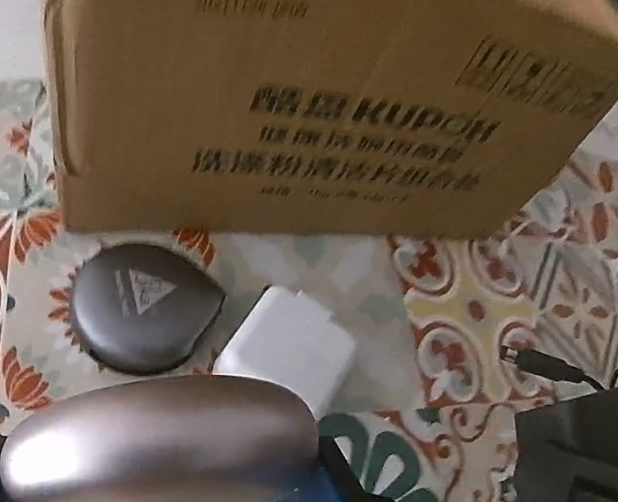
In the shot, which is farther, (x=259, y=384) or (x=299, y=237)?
(x=299, y=237)

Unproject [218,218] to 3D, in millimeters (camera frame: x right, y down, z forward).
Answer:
(-39, -14, 232)

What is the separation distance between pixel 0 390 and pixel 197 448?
13.4cm

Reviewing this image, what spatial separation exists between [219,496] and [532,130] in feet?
0.644

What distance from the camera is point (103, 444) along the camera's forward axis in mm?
78

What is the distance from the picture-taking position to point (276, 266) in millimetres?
246

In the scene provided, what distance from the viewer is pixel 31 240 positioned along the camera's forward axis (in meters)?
0.212

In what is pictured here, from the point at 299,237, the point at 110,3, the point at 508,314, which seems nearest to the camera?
the point at 110,3

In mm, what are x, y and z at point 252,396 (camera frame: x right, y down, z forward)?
(-10, 25, 92)

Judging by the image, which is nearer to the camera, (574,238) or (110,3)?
(110,3)

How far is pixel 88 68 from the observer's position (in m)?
0.145

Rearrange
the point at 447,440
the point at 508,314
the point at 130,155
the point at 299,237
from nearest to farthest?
the point at 130,155 < the point at 447,440 < the point at 299,237 < the point at 508,314

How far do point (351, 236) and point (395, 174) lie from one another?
5.1 cm

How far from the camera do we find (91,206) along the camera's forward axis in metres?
0.204

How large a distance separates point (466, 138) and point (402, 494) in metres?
0.146

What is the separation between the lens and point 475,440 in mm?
232

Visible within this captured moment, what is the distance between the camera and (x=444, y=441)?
22.7 centimetres

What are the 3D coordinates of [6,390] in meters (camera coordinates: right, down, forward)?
(-0.112, 0.052, 0.175)

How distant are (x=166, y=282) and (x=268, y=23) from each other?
101 mm

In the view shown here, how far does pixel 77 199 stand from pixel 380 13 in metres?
0.133

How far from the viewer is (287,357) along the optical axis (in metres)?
0.192

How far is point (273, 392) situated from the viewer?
9.6 cm

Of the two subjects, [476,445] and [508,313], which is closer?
[476,445]
